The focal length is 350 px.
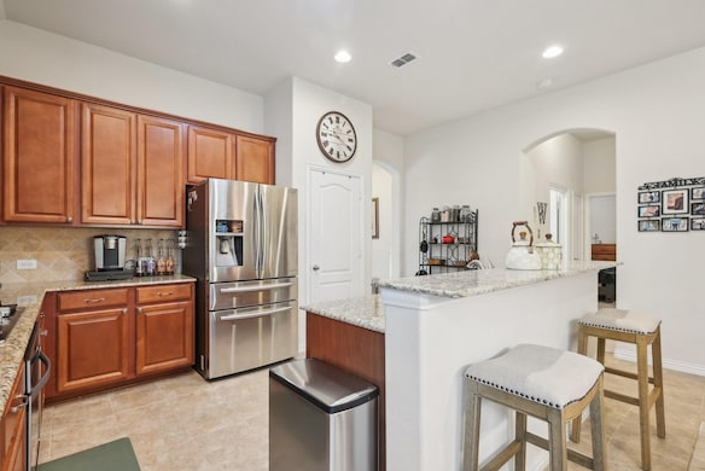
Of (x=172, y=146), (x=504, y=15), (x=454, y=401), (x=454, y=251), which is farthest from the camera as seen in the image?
(x=454, y=251)

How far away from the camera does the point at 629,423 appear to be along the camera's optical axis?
246 centimetres

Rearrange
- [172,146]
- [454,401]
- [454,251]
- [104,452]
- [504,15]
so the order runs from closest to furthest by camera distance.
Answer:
[454,401] < [104,452] < [504,15] < [172,146] < [454,251]

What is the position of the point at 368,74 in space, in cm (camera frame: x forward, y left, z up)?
(374, -17, 170)

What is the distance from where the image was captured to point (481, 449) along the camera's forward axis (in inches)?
61.3

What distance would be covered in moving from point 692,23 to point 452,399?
3.71 meters

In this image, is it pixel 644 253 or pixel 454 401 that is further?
pixel 644 253

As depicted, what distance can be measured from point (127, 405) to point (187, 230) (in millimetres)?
1565

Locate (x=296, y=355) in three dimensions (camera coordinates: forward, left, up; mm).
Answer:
(3679, 592, -1255)

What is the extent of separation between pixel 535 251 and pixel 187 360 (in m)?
2.97

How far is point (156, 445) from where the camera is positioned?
2.16 metres

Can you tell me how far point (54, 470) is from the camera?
74.7 inches

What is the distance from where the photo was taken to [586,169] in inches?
275

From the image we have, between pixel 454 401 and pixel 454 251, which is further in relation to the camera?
pixel 454 251

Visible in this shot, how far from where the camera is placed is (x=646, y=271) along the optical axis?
141 inches

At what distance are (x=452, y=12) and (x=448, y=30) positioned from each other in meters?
0.24

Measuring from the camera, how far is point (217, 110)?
3.92 metres

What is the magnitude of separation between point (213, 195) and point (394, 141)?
140 inches

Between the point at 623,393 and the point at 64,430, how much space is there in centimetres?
414

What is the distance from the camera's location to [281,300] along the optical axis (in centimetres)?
352

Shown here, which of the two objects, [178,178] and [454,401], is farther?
[178,178]

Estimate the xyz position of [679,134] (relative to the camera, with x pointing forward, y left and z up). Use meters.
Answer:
(3.42, -3.07, 0.95)

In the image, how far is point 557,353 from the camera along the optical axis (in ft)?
5.16
